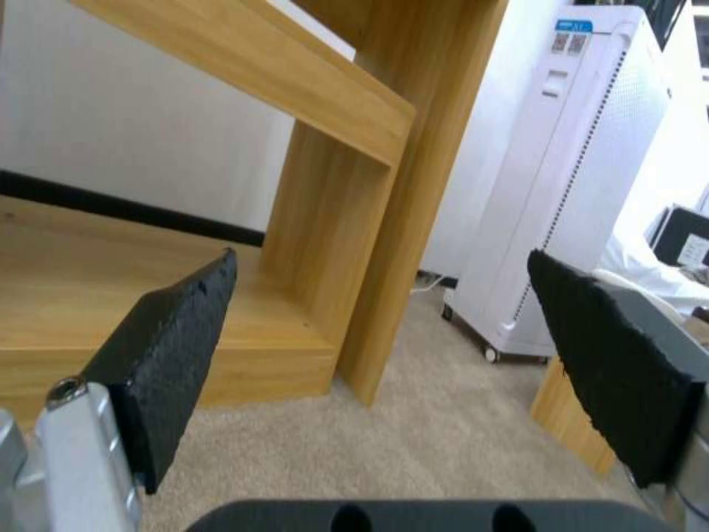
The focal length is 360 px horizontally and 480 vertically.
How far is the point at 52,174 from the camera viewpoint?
0.874m

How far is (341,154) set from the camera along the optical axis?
78.1 cm

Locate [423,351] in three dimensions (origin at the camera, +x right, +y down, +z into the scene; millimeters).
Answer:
(229, 213, 1194)

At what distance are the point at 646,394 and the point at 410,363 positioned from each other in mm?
1026

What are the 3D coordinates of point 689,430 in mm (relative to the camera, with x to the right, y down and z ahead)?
(69, 25, 73)

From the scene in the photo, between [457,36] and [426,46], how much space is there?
0.074m

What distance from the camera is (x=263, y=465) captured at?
56.9 centimetres

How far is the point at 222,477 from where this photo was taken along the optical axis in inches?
20.54

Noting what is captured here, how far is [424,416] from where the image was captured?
0.878 meters

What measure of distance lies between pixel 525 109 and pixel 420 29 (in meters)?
0.774

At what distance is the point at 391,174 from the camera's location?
2.217 ft

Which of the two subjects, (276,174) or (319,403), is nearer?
(319,403)

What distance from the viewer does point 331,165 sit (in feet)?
2.638

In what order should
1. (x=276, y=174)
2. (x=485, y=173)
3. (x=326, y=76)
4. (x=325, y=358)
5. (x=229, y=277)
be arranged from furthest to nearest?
(x=485, y=173), (x=276, y=174), (x=325, y=358), (x=326, y=76), (x=229, y=277)

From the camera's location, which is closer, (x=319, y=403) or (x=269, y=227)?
(x=319, y=403)

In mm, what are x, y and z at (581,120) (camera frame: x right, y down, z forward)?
(765, -370, 1196)

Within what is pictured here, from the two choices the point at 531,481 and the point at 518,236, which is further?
the point at 518,236

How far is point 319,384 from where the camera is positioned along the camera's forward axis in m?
0.755

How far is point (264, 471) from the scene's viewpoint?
0.561 metres

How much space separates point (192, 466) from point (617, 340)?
1.830ft

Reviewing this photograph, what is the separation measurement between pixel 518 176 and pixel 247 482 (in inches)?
48.66

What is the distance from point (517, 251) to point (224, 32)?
1193 millimetres

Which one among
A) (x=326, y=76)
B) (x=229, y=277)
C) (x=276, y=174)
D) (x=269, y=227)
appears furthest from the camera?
(x=276, y=174)
